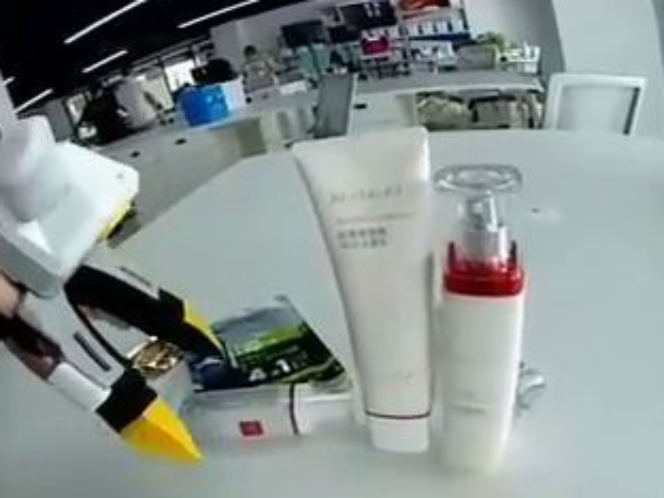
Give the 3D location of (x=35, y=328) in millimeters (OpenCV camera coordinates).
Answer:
(-148, 35, 187)

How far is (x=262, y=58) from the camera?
18.114 feet

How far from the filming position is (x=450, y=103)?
425.5cm

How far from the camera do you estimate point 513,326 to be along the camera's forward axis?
0.629 feet

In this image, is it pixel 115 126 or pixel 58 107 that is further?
pixel 58 107

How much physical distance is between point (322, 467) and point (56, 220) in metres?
0.21

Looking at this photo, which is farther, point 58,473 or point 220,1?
point 220,1

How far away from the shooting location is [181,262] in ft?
2.04

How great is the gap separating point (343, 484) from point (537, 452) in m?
0.12

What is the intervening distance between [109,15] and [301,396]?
581.4 cm

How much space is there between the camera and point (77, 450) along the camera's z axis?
0.960 feet

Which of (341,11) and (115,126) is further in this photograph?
(341,11)

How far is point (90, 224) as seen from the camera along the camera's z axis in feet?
0.62

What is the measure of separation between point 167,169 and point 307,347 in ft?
9.27

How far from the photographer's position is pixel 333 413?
286 mm

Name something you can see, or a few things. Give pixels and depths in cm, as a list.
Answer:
- box (271, 411): 27.5 cm
- packet (260, 350): 37.9 cm
- white tube (375, 275): 21.3 cm

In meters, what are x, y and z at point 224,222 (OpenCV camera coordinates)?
(-0.180, -0.047, 0.748)

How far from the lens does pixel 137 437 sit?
0.678 feet
